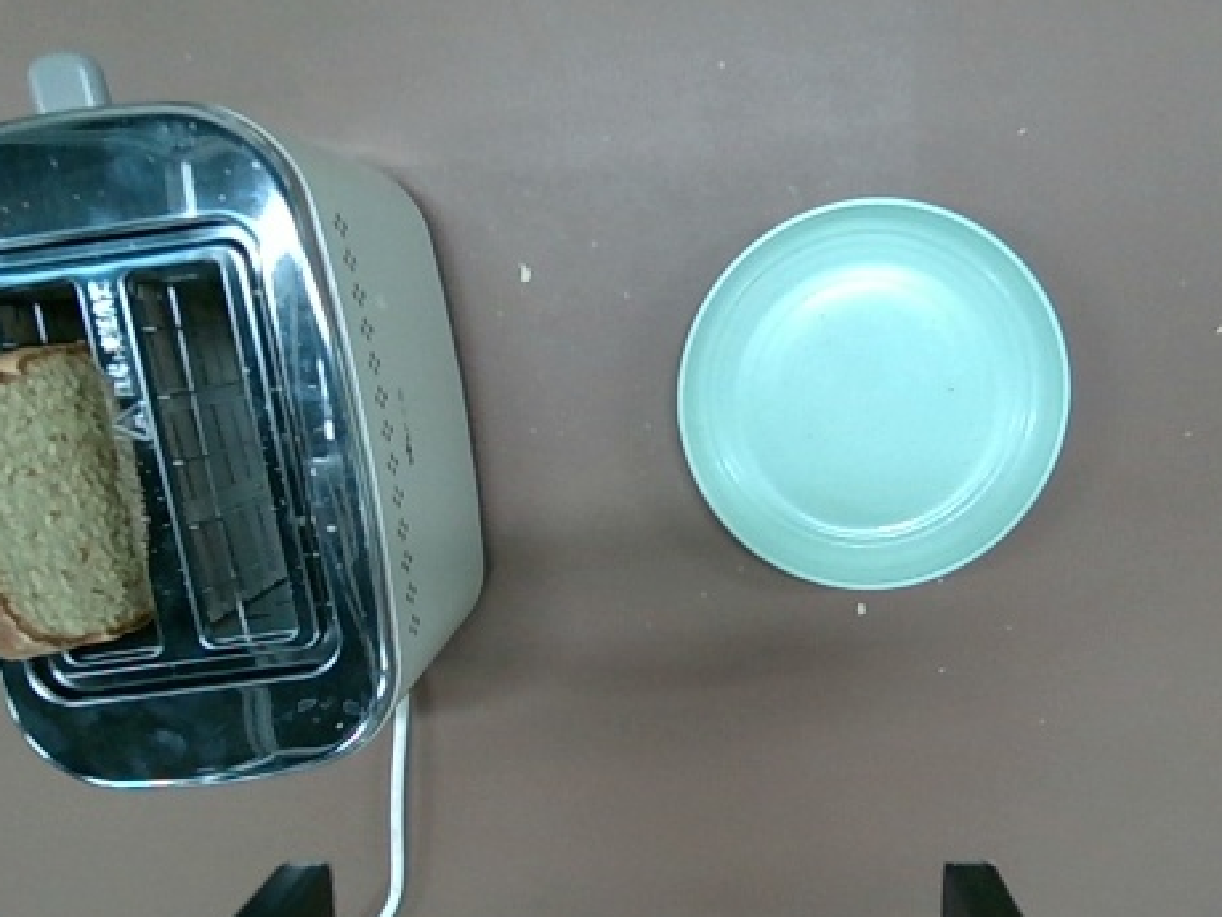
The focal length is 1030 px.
1. Swinging the camera left or right would put the mint plate near <872, 389> farther from the centre of view. Which is it?
left
2. Which side should I shove the toaster near <381, 455> from, left or right, so it slides out of the frame across the more distant side edge?
left
3. With pixel x increasing to the right, is the image centre's x minus the toaster near <381, 455>'s x-coordinate negative or positive?
positive
4. If the goal is to get the mint plate near <872, 389> farther from the photo's vertical midline, should I tap its right or left side?
left
